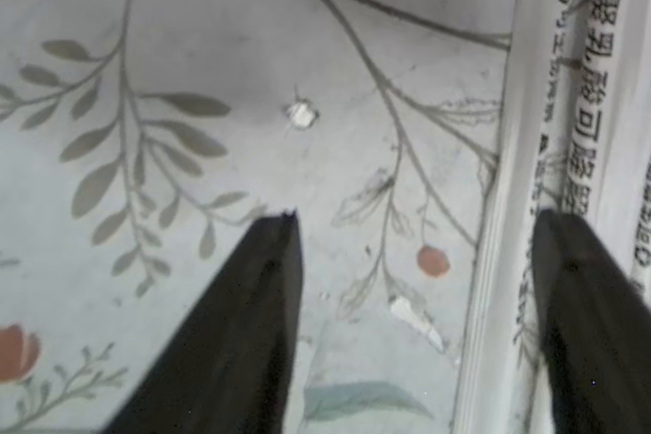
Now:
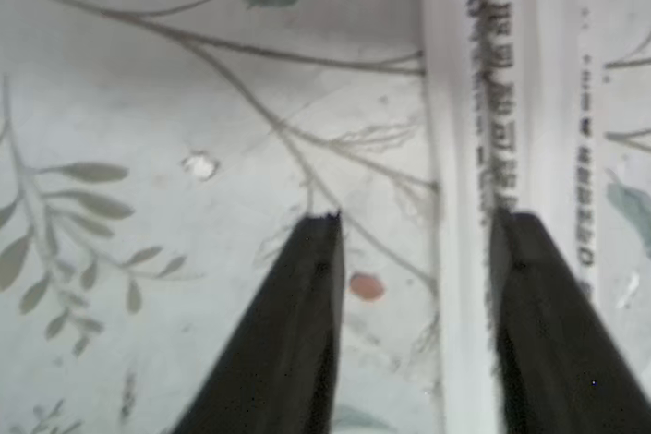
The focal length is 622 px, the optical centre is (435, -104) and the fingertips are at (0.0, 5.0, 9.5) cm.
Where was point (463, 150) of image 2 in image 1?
[526, 136]
